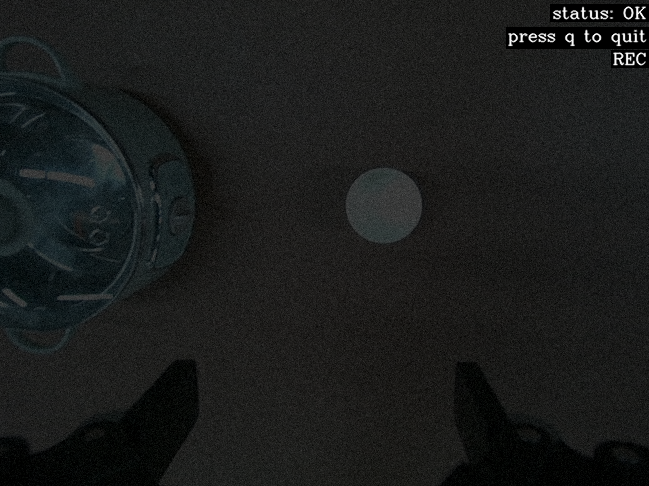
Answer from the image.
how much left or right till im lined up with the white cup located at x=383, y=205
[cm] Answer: right by 4.1 centimeters
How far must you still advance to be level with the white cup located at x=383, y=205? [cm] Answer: 30.4 centimeters
